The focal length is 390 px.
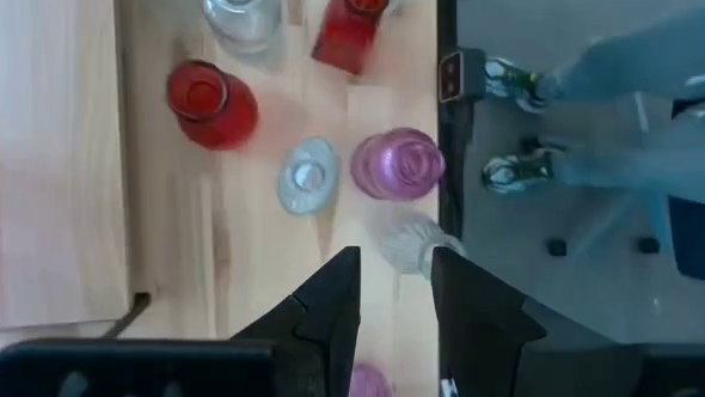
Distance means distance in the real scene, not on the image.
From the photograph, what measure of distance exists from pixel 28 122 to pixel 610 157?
3.511 ft

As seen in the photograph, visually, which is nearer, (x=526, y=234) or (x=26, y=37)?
(x=26, y=37)

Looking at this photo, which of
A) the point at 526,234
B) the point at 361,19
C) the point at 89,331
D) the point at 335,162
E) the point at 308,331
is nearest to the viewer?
the point at 308,331

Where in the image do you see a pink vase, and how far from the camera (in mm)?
(397,164), 299 mm

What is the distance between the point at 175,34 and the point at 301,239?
0.743 feet

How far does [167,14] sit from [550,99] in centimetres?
115.4

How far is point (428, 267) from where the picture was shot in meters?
0.323

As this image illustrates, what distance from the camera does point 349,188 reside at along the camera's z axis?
1.297ft

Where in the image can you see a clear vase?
[406,237]

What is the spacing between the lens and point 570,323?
6.3 centimetres

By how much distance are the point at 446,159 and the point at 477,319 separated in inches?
13.77

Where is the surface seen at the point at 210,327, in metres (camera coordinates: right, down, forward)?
(-0.137, 0.125, 0.381)

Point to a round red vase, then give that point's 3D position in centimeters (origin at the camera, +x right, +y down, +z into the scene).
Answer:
(208, 102), at (-10.1, -6.8, 27.5)

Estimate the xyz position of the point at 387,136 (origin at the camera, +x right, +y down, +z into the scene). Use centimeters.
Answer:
(3.0, -5.1, 32.1)

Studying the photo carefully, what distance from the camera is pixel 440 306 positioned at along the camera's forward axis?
94 millimetres

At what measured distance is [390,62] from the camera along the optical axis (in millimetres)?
395

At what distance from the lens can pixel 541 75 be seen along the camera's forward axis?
1212 millimetres

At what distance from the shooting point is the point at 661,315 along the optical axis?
147.7 centimetres

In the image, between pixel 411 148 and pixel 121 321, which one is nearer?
pixel 411 148

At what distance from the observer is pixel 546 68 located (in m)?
1.371
